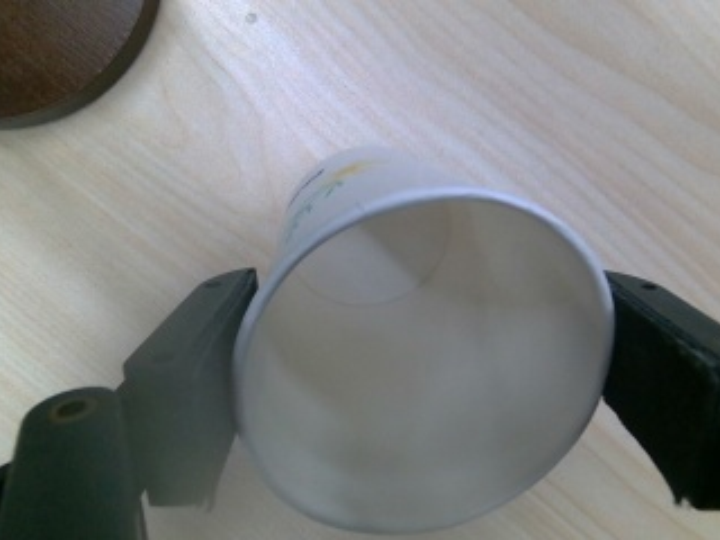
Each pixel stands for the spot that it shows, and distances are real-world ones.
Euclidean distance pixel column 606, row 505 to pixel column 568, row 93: 15.3 centimeters
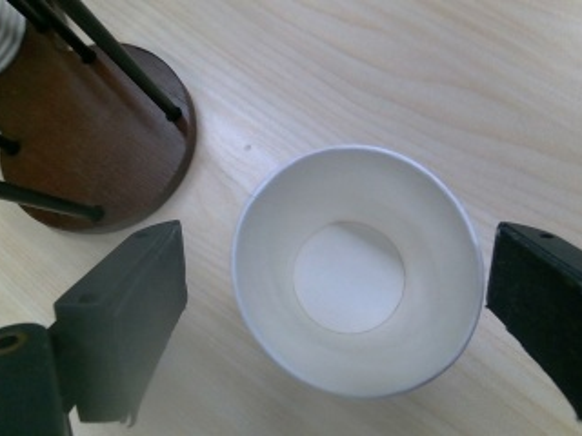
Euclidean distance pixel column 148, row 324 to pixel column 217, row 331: 11.9 centimeters
